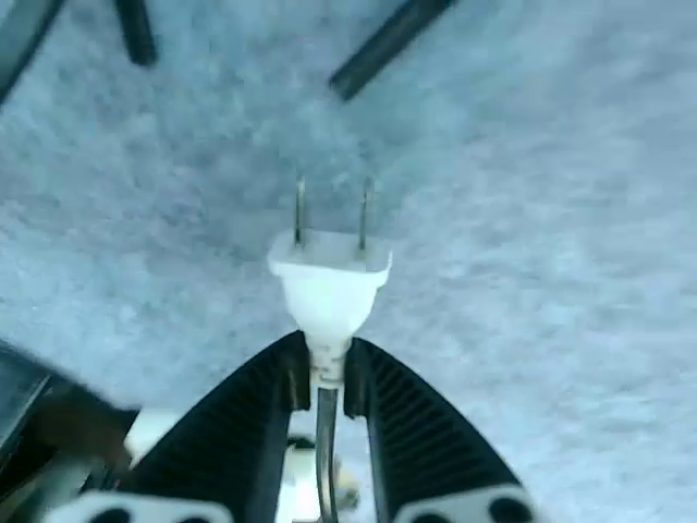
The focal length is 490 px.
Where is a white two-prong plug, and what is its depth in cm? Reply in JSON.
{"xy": [332, 272], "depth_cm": 10.2}
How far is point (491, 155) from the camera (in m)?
0.101
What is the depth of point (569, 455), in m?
0.205
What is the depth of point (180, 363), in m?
0.200
